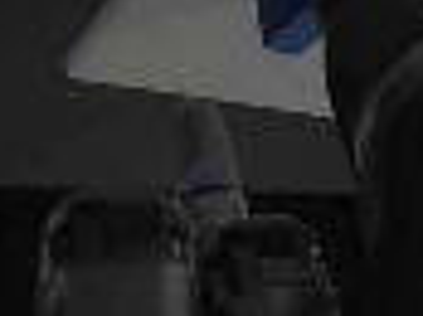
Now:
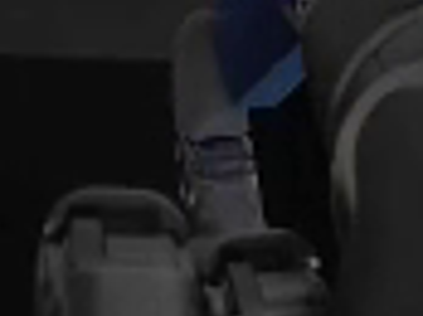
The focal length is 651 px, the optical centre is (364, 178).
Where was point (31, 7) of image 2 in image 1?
[244, 151]
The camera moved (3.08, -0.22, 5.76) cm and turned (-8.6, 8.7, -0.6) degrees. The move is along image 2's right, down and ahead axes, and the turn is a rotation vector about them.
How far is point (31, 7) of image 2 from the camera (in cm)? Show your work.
Match in image 1: (244, 151)
Lens distortion: too large to triangulate
Depth by eye ≈ 24.5 cm
